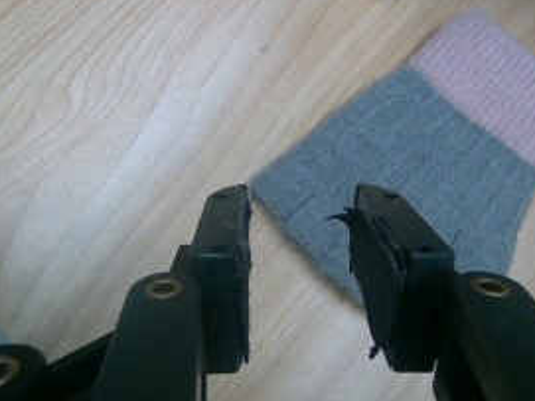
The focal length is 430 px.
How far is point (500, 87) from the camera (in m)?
0.21
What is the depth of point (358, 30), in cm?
22.3
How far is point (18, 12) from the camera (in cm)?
19.8
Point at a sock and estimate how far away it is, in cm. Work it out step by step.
Location: (451, 135)
Opposite edges: (373, 85), (510, 259)
Apparent size = sqrt((510 - 373)^2 + (259 - 85)^2) = 221 px
Actual size ≈ 10.4 cm
Distance = focal length * actual size / apparent size = 430 * 10.4 / 221 = 20.2 cm
